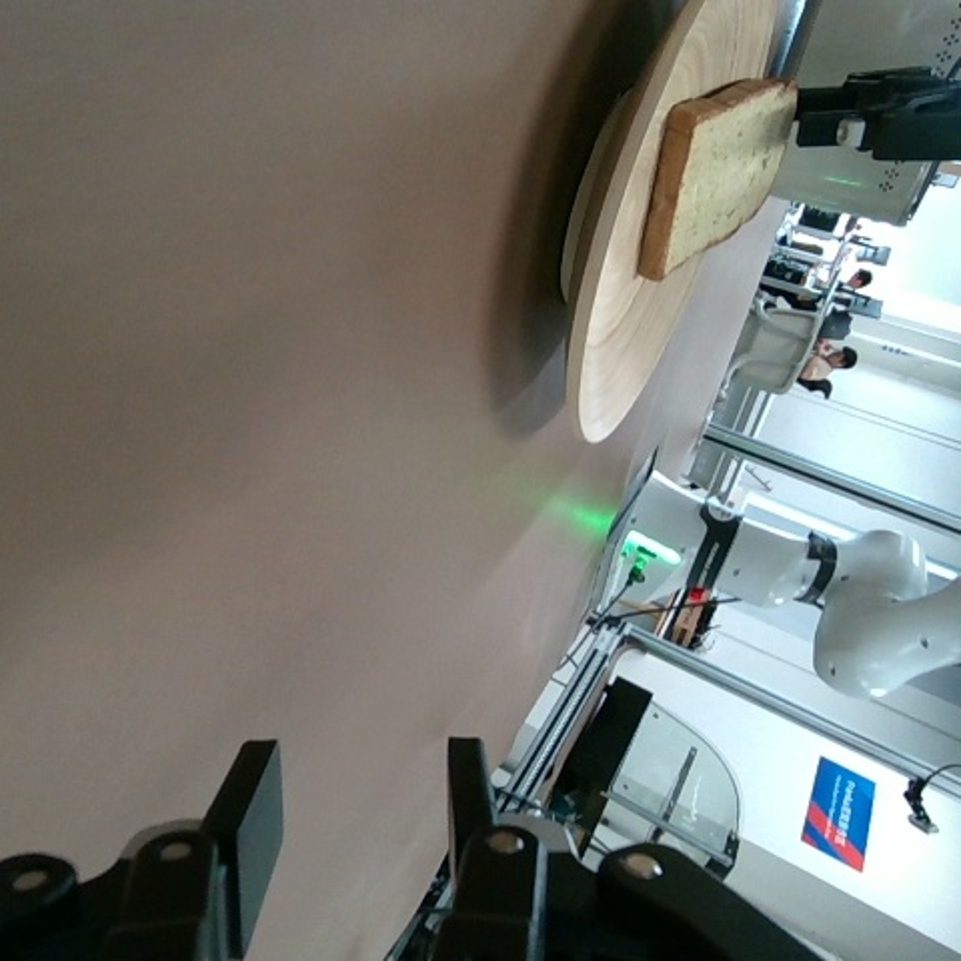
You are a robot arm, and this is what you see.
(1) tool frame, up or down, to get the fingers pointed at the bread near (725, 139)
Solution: up
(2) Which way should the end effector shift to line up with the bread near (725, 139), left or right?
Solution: right
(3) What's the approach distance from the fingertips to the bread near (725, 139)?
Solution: 30.4 centimetres
